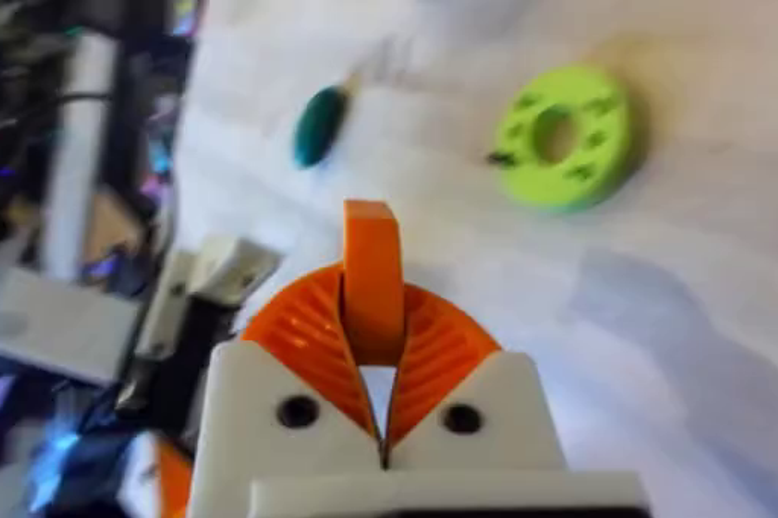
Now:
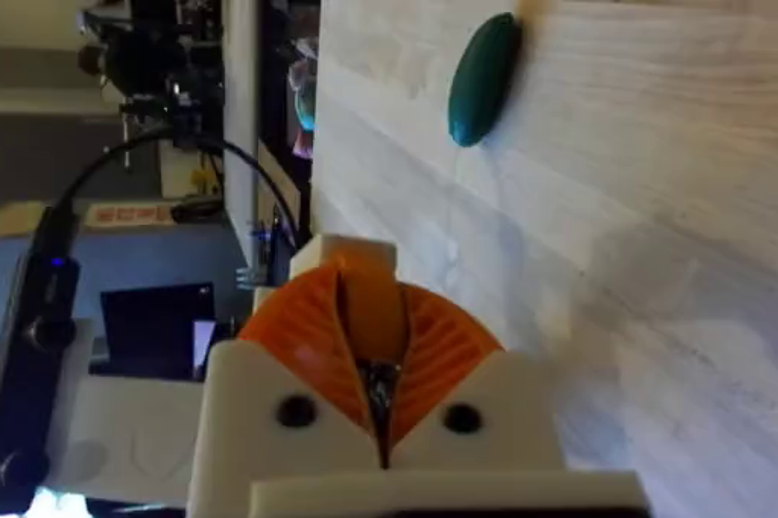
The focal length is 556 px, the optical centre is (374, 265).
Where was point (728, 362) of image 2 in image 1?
[439, 279]
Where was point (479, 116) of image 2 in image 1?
[313, 150]
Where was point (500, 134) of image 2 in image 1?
[330, 161]
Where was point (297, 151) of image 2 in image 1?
[145, 188]
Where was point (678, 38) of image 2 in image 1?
[425, 107]
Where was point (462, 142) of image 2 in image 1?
[301, 166]
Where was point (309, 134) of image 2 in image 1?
[163, 172]
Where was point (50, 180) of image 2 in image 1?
out of view
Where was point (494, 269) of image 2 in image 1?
[315, 254]
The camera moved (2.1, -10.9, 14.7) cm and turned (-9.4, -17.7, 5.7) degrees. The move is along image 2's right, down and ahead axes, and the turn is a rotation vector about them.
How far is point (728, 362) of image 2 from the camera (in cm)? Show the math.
Match in image 1: (439, 279)
Lens distortion: small
Corrected for the turn = (439, 279) rotated by (9.4, 17.7, -5.7) degrees = (624, 167)
Shift in y = 167 - 362 = -195 px
Pixels from centre = 167 - 265 = -98 px
Depth = (focal length * move down - pixels from centre * move ahead) / shift = (556 * (-10.9) - (-98) * 14.7) / (-195) = (-6060.4 - (-1440.6)) / (-195) = -4619.8 / (-195) = 23.7 cm
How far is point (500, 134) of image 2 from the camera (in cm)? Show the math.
Match in image 1: (330, 161)
Lens distortion: small
Corrected for the turn = (330, 161) rotated by (9.4, 17.7, -5.7) degrees = (490, 55)
Shift in y = 55 - 134 = -79 px
Pixels from centre = 55 - 265 = -210 px
Depth = (focal length * move down - pixels from centre * move ahead) / shift = (556 * (-10.9) - (-210) * 14.7) / (-79) = (-6060.4 - (-3087)) / (-79) = -2973.4 / (-79) = 37.6 cm
